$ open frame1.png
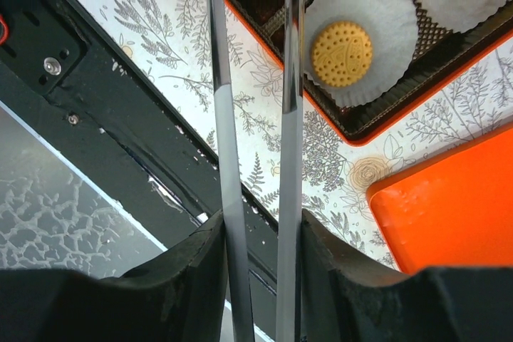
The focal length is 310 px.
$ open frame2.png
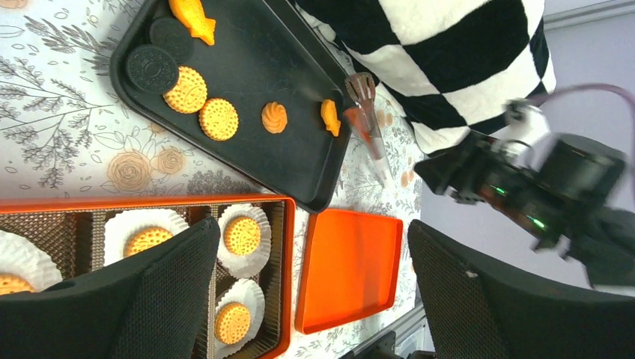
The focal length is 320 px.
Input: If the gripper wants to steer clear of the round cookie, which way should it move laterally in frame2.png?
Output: right
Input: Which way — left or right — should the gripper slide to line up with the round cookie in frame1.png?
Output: right
